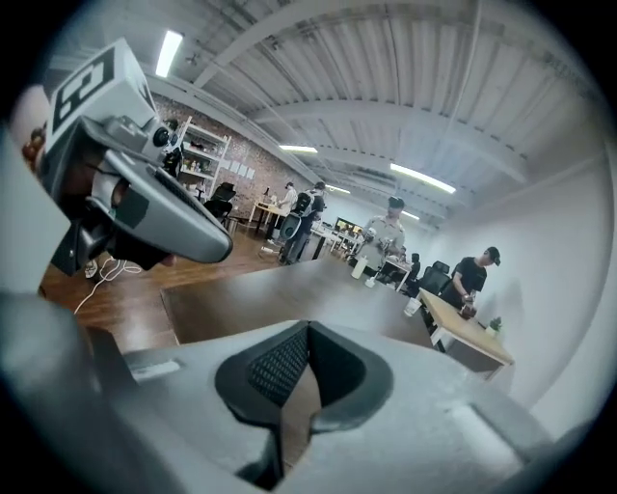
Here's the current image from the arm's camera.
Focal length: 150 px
Depth ordering question: the point at x=364, y=192 in front of the point at x=264, y=157 relative to the camera?
No
Say which is nearer to the lens: the point at x=258, y=192 or the point at x=403, y=139.
point at x=403, y=139
how far away is the point at x=415, y=190 from the camera in this shot
Measure in meters.
3.85
